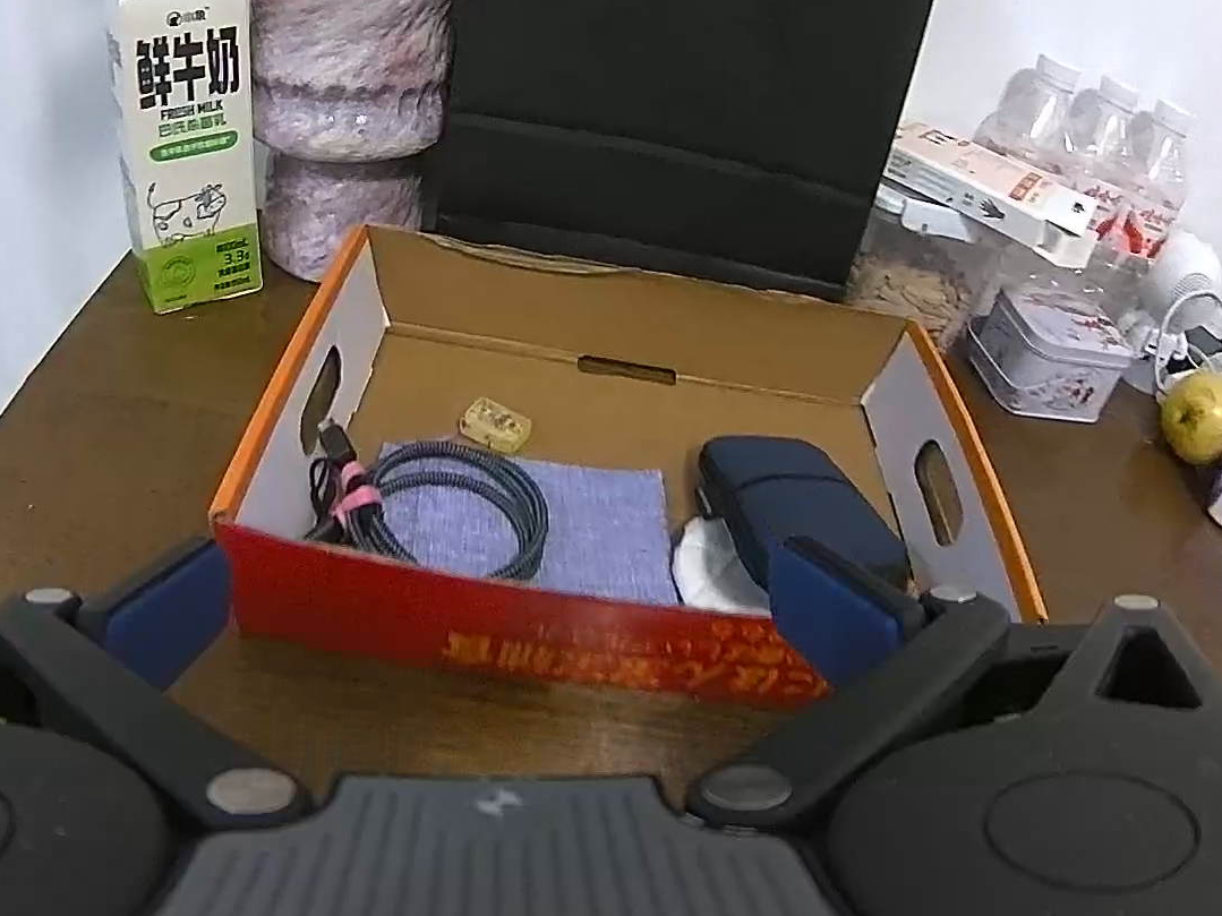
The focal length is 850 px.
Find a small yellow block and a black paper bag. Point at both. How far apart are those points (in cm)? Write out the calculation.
Small yellow block: at (495, 422), depth ≈ 43.1 cm
Black paper bag: at (688, 34), depth ≈ 42.8 cm
Gap across the image ≈ 23.1 cm
Depth gap = 43.1 − 42.8 = 0.3 cm
Straight-line distance = √(gap across the image² + depth gap²) = √(23.1² + 0.3²) = 23.1 cm
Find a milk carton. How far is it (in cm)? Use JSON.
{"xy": [184, 113], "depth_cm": 43.1}
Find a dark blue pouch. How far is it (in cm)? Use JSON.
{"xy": [789, 498], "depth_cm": 35.1}
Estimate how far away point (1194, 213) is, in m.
0.541
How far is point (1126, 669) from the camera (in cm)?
7.4
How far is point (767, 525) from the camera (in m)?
0.335
